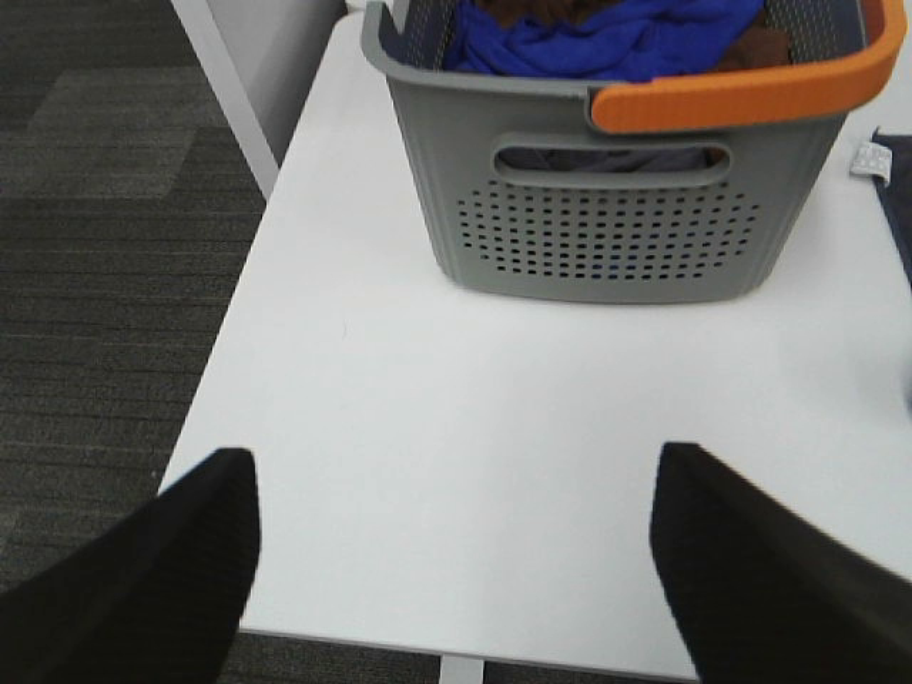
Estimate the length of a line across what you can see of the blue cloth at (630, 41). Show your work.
True size: about 21.4 cm
Edge pixels: (452, 41), (734, 41)
Apparent size = 734 - 452 = 282 px
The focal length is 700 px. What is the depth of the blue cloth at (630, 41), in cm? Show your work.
Depth = focal length * true size / apparent size = 700 * 21.4 / 282 = 53.1 cm
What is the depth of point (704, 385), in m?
0.43
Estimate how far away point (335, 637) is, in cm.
37.7
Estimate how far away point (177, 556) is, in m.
0.09
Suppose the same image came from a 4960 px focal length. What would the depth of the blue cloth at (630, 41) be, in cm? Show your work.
Depth = focal length * true size / apparent size = 4960 * 21.4 / 282 = 376.4 cm
